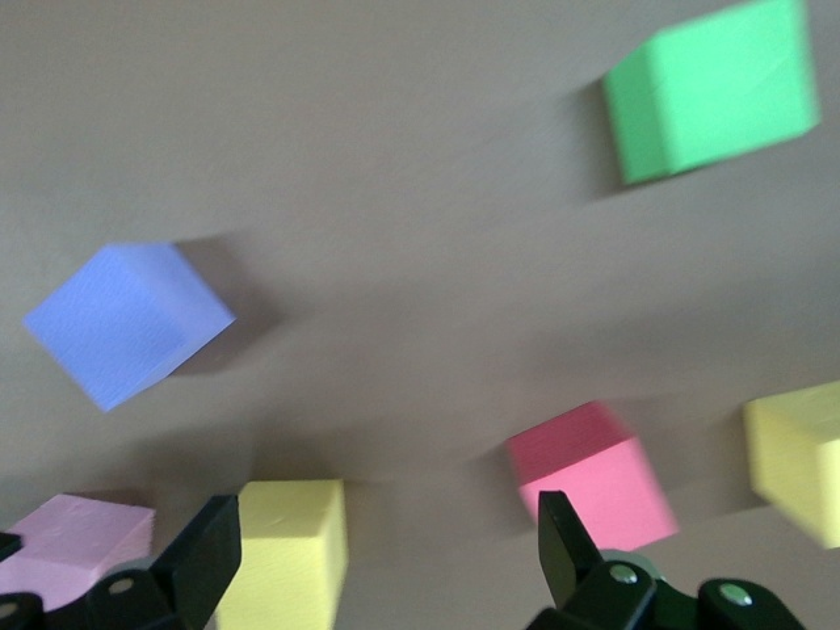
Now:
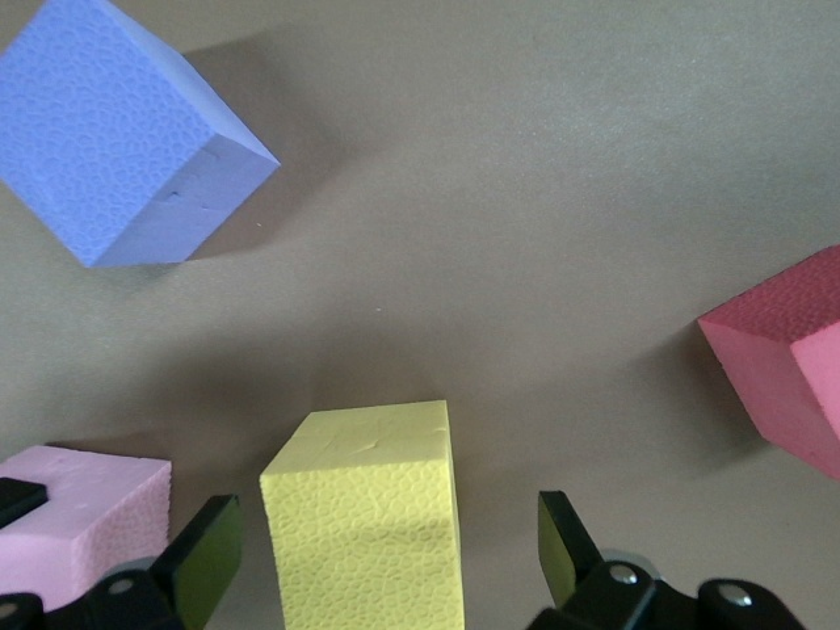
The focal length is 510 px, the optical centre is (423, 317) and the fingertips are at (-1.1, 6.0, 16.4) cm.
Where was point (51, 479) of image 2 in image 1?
[72, 521]
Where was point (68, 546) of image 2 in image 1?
[89, 576]
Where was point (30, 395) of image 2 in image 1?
[55, 460]
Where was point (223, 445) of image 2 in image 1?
[191, 499]
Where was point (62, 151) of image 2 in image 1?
[92, 347]
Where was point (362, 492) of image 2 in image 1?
[270, 553]
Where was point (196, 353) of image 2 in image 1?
[172, 439]
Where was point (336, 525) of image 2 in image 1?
[253, 571]
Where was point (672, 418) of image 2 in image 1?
[489, 500]
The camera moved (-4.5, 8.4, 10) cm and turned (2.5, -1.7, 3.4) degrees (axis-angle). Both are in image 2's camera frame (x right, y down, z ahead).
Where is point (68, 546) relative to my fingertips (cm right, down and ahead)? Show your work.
In image 1: (89, 576)
Lens distortion: small
Without the rotation = (89, 576) rotated by (-2.5, 1.7, -3.4) degrees = (119, 619)
Disparity in y = 619 − 546 = 73 px
Pixels from centre = 619 − 317 = 302 px
Depth = (focal length × move down − pixels from centre × move ahead) ÷ disparity = (510 × 8.4 − 302 × 10) ÷ 73 = (4284 − 3020) ÷ 73 = 1264 ÷ 73 = 17.3 cm
Right of the camera ≈ -12.2 cm
Down from the camera ≈ 7.9 cm
Offset = (right, down, depth) − fingertips = (-12.2, 7.9, 17.3) − (-1.1, 6.0, 16.4) = (-11.1, 1.9, 0.9) cm
Would closing now pinch that exact spot? no
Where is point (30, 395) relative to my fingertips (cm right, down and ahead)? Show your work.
In image 1: (55, 460)
Lens distortion: small
Without the rotation = (55, 460) rotated by (-2.5, 1.7, -3.4) degrees = (82, 502)
Disparity in y = 502 − 395 = 107 px
Pixels from centre = 502 − 317 = 185 px
Depth = (focal length × move down − pixels from centre × move ahead) ÷ disparity = (510 × 8.4 − 185 × 10) ÷ 107 = (4284 − 1850) ÷ 107 = 2434 ÷ 107 = 22.7 cm
Right of the camera ≈ -17.7 cm
Down from the camera ≈ 3.6 cm
Offset = (right, down, depth) − fingertips = (-17.7, 3.6, 22.7) − (-1.1, 6.0, 16.4) = (-16.6, -2.4, 6.3) cm
Would closing now pinch that exact spot? no
